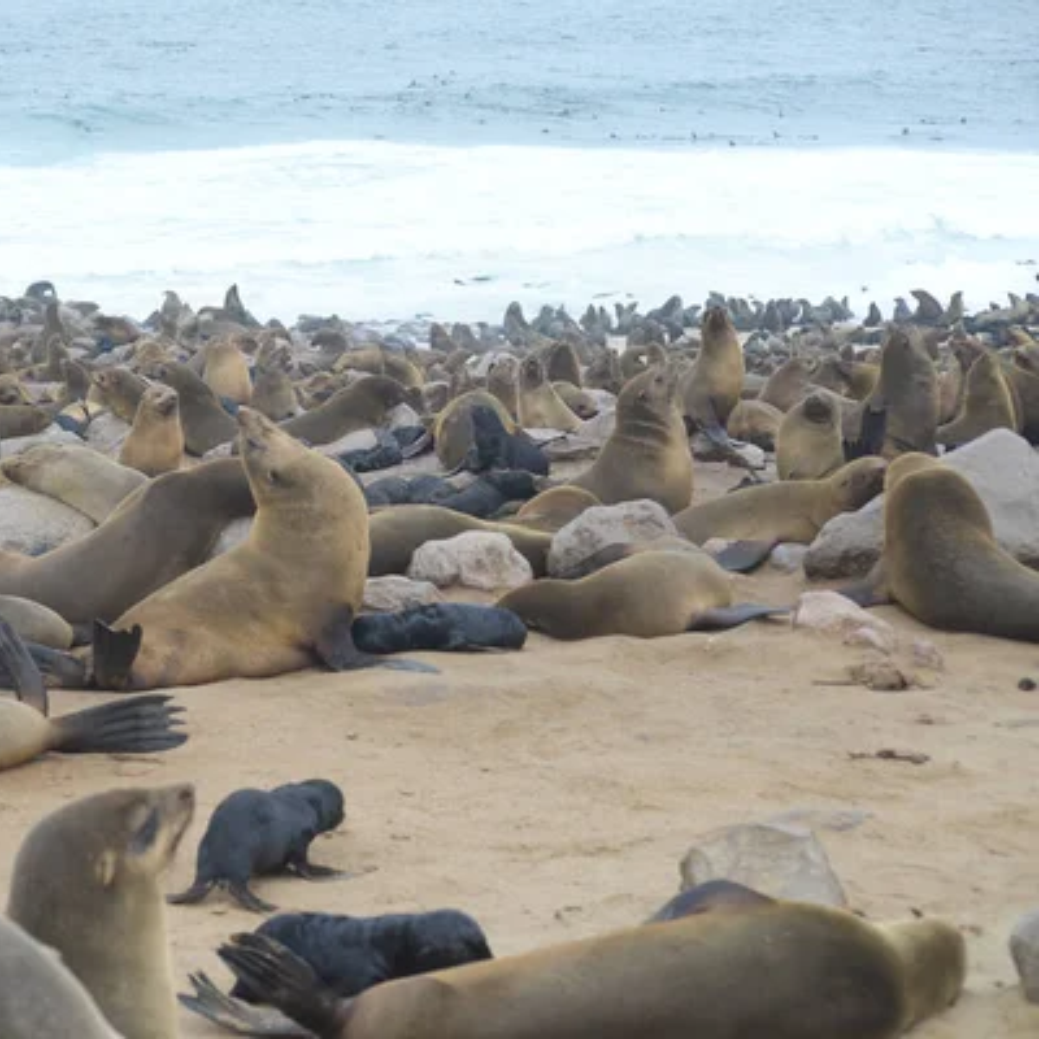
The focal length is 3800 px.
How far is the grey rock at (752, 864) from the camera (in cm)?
741.3
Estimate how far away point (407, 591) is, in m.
13.734
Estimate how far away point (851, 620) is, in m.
13.050
